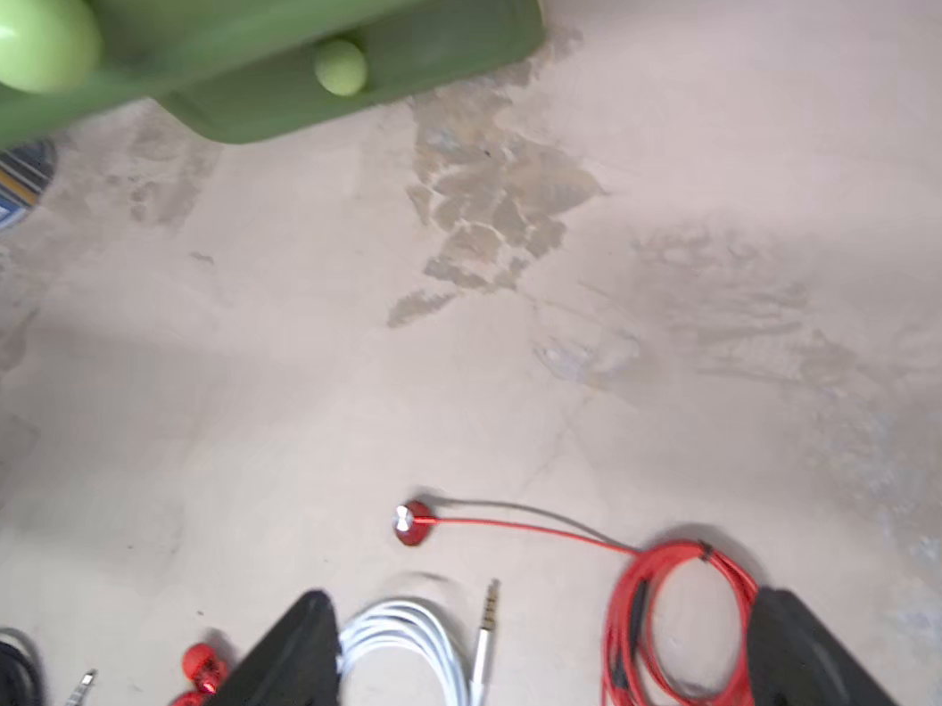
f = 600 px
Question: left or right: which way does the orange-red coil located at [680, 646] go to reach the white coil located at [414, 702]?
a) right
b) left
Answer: b

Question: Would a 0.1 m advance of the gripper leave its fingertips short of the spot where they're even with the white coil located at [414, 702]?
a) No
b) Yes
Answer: a

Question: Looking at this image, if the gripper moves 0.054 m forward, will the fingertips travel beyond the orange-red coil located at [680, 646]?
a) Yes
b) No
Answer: b

